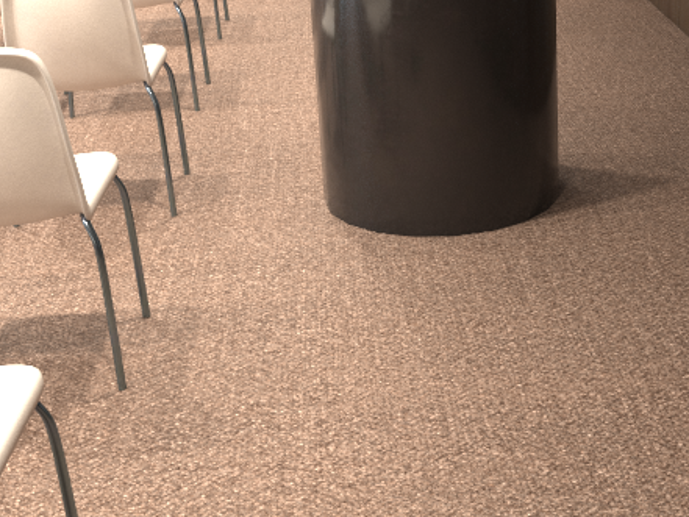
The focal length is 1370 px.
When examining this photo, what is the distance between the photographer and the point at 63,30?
14.1 ft

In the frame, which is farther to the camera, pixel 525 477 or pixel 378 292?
pixel 378 292

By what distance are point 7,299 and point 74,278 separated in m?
0.20

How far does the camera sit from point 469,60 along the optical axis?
4077 millimetres

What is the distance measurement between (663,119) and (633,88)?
1.47ft

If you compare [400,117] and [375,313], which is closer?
[375,313]

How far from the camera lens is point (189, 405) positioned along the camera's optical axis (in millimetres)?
3424

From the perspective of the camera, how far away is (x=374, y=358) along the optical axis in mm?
3570

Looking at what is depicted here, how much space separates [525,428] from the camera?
3.19 m

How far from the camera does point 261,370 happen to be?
3.56 metres

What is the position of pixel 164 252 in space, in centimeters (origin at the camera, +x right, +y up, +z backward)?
(-55, 2, -433)

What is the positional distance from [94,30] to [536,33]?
54.1 inches

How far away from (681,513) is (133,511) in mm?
1148

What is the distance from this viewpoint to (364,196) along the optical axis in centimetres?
434

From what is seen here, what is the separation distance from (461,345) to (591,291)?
0.48 metres

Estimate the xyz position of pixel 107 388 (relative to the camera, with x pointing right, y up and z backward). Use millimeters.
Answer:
(-582, -315, -3541)

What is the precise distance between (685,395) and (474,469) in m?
0.58

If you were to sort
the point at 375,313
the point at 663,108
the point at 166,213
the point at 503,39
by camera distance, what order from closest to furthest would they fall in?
the point at 375,313, the point at 503,39, the point at 166,213, the point at 663,108

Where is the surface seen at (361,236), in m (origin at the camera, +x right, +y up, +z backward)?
(0.06, 0.07, -4.34)

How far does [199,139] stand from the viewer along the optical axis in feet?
17.6

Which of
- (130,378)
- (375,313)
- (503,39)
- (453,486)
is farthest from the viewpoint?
(503,39)

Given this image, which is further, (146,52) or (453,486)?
(146,52)

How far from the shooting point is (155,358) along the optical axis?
12.0 ft
